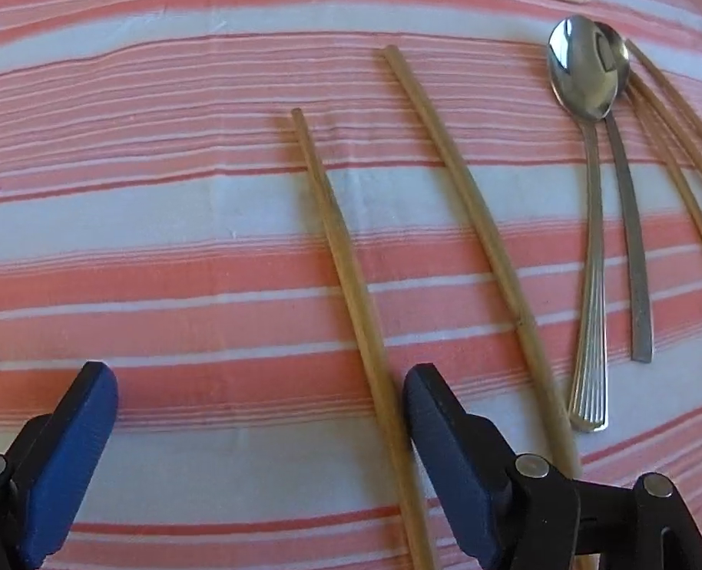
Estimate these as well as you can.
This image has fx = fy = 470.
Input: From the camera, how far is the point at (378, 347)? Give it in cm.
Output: 13.1
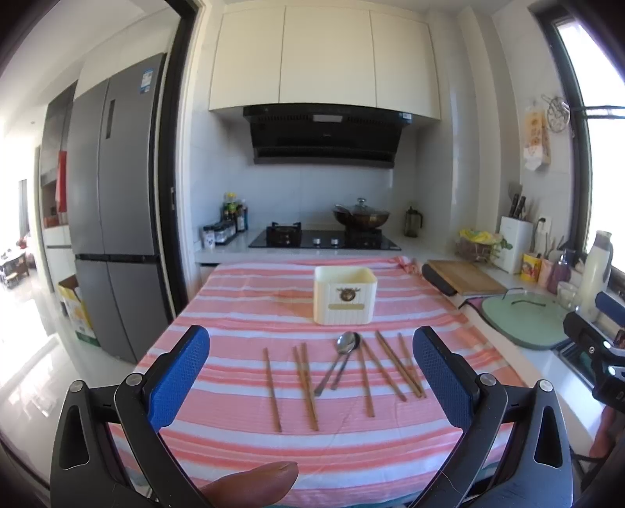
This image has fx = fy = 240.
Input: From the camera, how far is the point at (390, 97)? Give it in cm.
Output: 101.3
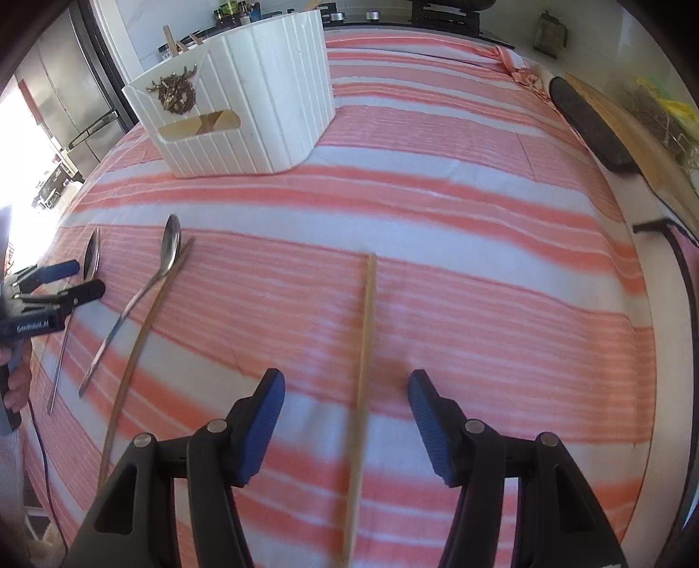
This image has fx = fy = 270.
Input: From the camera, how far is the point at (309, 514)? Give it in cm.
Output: 10.0
